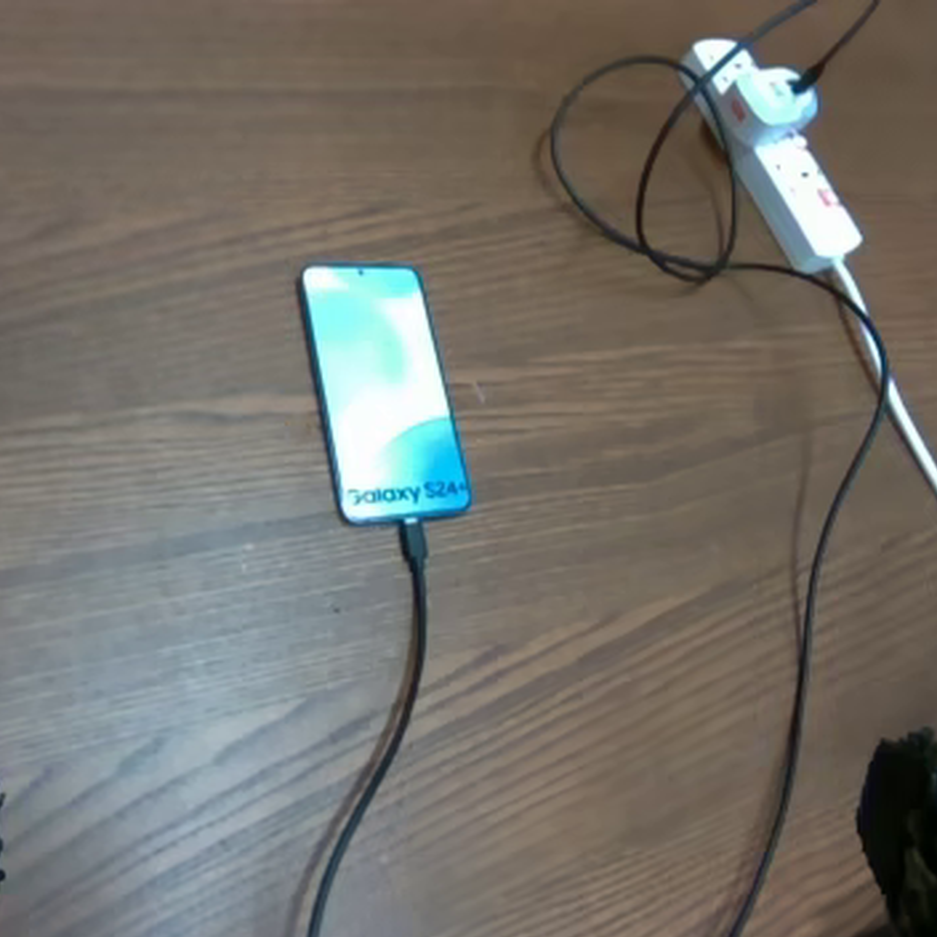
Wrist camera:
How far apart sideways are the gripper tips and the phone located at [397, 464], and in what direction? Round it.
1 cm left
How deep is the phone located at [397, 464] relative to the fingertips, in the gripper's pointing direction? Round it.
36 cm
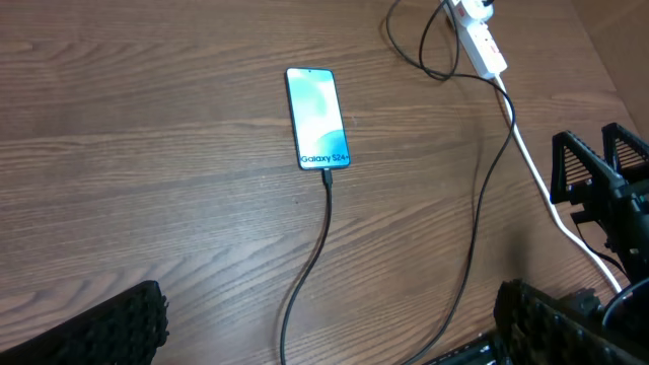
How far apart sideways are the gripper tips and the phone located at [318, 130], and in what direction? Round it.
1 cm left
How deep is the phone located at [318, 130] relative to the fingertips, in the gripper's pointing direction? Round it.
38 cm
